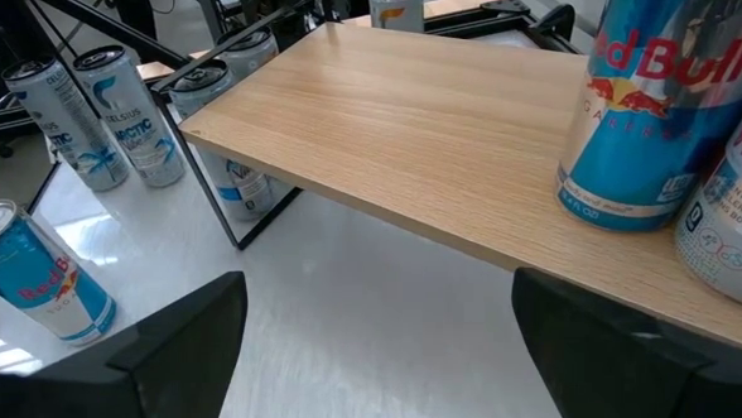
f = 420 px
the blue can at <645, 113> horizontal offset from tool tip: 10.0 centimetres to the right
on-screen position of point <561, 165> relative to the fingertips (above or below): above
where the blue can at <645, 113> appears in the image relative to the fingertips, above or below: above
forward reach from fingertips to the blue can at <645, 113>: 5.9 centimetres
